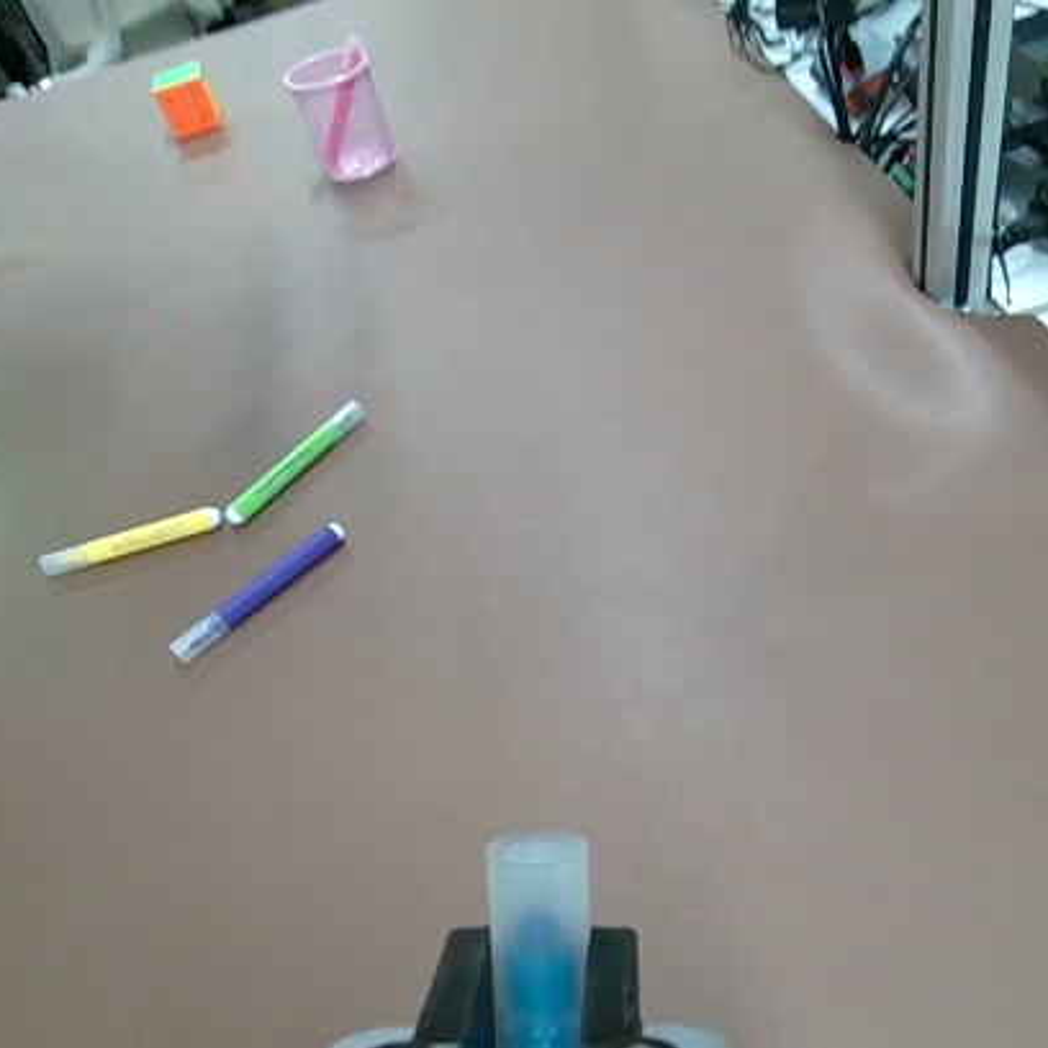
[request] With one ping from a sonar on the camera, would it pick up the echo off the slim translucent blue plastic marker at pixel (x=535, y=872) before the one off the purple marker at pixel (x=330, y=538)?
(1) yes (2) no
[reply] 1
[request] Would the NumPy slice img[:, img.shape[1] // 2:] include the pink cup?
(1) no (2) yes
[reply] 1
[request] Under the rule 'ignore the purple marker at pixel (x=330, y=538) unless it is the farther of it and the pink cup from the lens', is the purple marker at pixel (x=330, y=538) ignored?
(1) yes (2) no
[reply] 1
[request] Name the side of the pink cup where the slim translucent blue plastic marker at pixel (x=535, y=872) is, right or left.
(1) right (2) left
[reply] 1
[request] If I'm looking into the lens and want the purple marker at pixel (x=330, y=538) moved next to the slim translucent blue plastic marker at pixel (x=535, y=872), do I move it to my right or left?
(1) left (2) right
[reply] 1
